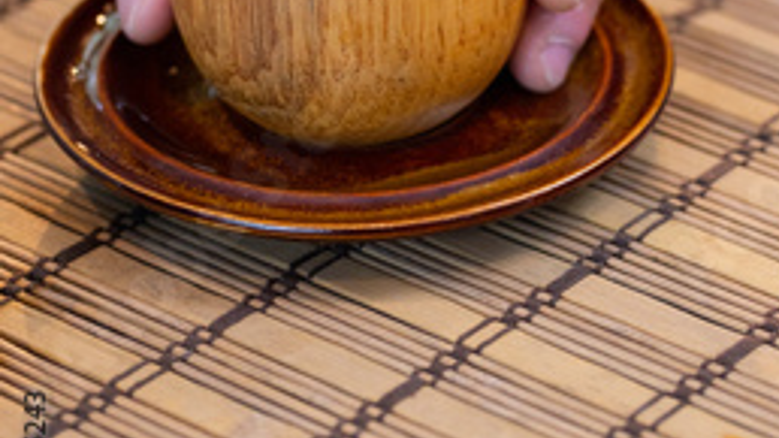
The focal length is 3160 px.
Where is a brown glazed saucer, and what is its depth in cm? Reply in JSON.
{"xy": [345, 188], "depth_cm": 68.5}
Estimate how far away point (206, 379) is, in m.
0.653
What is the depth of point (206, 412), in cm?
64.5
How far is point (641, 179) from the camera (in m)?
0.715
